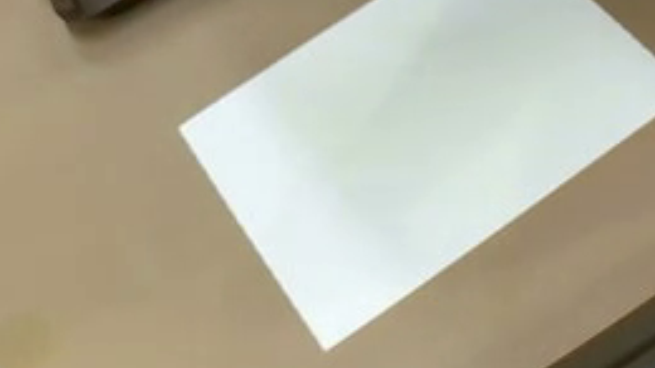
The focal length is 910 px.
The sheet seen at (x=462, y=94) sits 24.5 inches from the camera.
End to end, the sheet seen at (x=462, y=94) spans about 11.5 inches.
